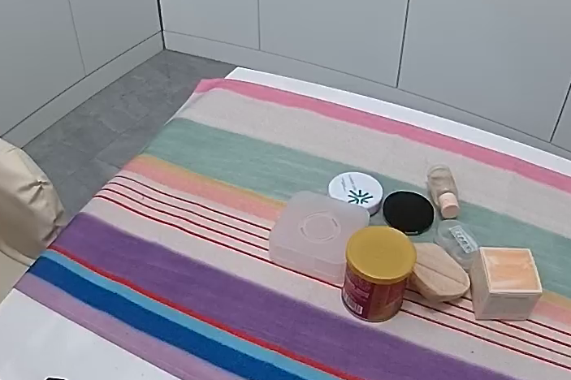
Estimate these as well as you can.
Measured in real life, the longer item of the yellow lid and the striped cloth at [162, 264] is the striped cloth.
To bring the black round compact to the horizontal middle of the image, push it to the left.
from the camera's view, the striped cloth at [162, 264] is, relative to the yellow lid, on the left.
